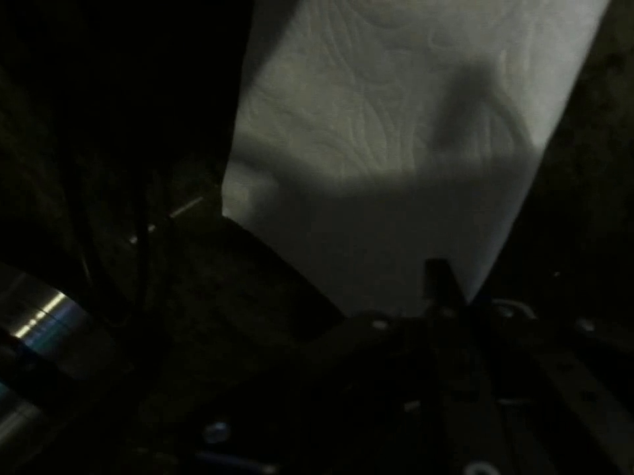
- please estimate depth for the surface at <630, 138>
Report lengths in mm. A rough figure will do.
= 177
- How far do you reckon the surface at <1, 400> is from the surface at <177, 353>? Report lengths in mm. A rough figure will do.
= 102
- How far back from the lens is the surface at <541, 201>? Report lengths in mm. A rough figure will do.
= 203
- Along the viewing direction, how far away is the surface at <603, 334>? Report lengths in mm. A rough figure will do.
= 105
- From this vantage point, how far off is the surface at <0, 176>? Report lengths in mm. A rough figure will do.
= 302
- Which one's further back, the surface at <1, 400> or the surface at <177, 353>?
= surface at <177, 353>
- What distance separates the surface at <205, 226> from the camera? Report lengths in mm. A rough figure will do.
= 272
